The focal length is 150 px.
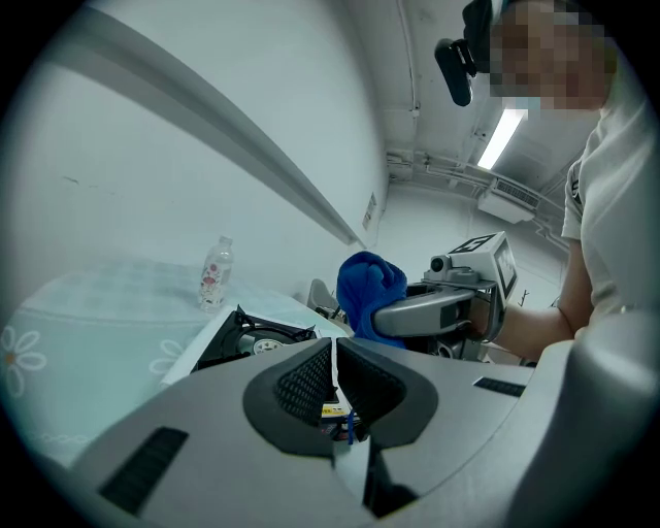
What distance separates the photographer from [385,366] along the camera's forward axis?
6.4cm

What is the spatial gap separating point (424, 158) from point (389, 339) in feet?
9.034

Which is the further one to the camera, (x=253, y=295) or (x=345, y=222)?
(x=345, y=222)

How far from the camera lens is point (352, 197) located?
1.657 meters

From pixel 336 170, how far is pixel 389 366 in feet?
4.710

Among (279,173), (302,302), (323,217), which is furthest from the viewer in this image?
(302,302)

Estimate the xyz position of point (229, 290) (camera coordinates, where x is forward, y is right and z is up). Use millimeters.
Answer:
(600, -437, -117)

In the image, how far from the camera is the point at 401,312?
0.108 metres

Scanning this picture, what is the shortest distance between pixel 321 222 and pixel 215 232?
102.8cm

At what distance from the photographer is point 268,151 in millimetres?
725

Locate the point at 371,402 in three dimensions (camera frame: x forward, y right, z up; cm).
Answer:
(6.5, 2.2, -7.4)

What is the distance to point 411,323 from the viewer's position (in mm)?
107

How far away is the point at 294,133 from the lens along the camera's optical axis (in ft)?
2.357

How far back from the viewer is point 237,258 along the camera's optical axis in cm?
86.4

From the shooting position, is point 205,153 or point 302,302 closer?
point 205,153

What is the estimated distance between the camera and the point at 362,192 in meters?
1.872

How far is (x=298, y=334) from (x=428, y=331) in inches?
11.43
